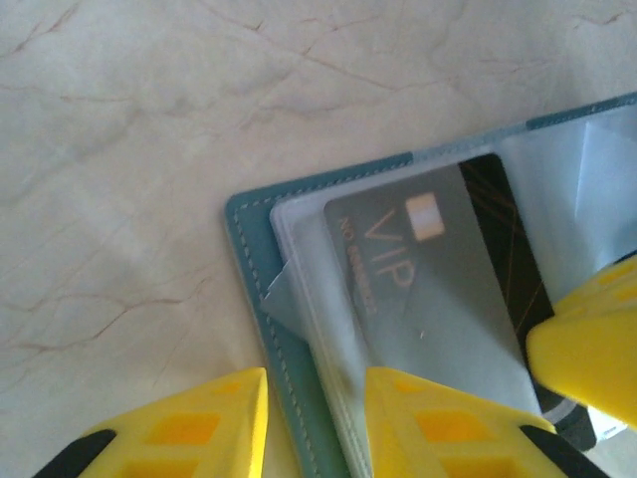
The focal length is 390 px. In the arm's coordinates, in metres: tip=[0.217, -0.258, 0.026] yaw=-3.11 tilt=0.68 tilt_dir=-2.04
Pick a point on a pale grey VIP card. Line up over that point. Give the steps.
Pale grey VIP card: at (428, 303)
Spot straight below the gripper: (305, 381)
Error right in the picture ≈ 0.033 m
Error up in the picture ≈ 0.019 m
Picture right, in the arm's axes = (cos(yaw), sin(yaw)) = (cos(-3.11), sin(-3.11)) = (-1.000, -0.032)
Picture up, in the arm's axes = (-sin(yaw), cos(yaw)) = (0.032, -1.000)
Move = error right × picture right + error up × picture up = 0.033 × (-1.000, -0.032) + 0.019 × (0.032, -1.000) = (-0.032, -0.020) m
Target = tip + move = (0.217, -0.258) + (-0.032, -0.020) = (0.185, -0.278) m
Distance to move = √((-0.032)² + (-0.020)²) = 0.038 m
Lined up before the move (within 0.02 m)? 0.038 ≥ 0.02, so no
